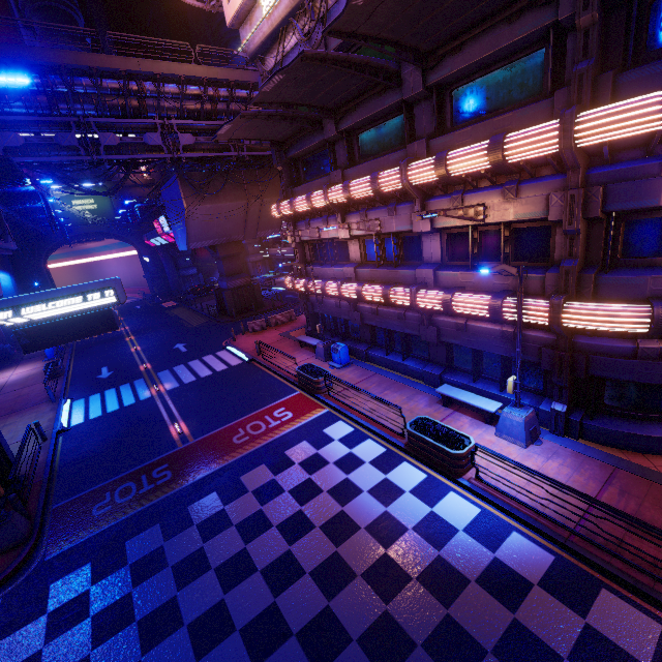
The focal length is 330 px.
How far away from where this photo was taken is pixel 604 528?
7.95 m

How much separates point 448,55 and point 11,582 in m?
20.2

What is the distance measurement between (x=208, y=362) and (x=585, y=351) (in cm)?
2129

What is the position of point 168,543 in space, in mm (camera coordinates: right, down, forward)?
(-4757, 6206, 9664)

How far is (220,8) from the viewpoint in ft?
80.0

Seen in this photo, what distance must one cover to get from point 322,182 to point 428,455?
14065mm

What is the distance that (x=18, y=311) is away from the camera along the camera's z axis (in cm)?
957

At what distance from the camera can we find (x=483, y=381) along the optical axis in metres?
13.6

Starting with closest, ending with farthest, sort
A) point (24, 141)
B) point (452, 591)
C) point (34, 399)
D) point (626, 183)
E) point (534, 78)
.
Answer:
point (452, 591) < point (626, 183) < point (534, 78) < point (24, 141) < point (34, 399)

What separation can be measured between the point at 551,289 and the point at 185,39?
81.1 m

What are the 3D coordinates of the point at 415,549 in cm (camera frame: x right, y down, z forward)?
(213, 552, 835)

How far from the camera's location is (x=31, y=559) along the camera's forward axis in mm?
9883

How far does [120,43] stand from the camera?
59906 millimetres

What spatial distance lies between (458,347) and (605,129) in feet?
28.6

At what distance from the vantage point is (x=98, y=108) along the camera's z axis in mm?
21484

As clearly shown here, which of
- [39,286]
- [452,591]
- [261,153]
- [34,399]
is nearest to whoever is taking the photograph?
[452,591]

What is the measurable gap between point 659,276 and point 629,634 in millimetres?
7836

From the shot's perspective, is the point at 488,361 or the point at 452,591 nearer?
the point at 452,591

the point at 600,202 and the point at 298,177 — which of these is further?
the point at 298,177

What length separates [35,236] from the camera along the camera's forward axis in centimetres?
3988

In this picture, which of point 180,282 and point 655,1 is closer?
point 655,1

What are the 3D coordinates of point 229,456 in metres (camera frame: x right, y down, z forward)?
(-4.02, 4.96, 13.05)

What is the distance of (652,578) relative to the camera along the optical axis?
22.4 feet
